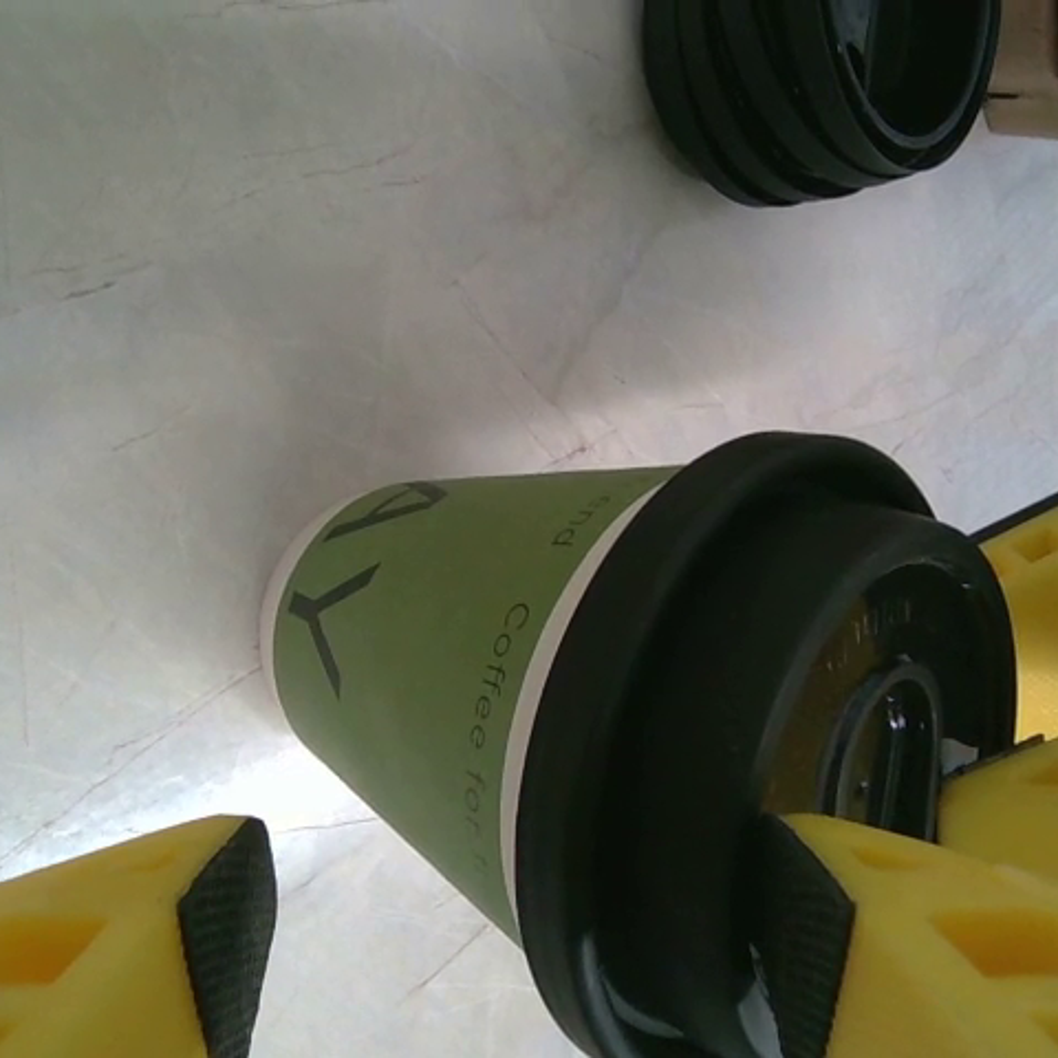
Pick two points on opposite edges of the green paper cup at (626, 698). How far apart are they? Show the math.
True size ≈ 8.1 cm
Opposite edges: (440, 869), (888, 461)
Size in pixels = √((888 − 440)² + (869 − 461)²) = 606 px
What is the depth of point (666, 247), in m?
0.246
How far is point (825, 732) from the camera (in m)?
0.100
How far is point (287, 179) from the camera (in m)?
0.173
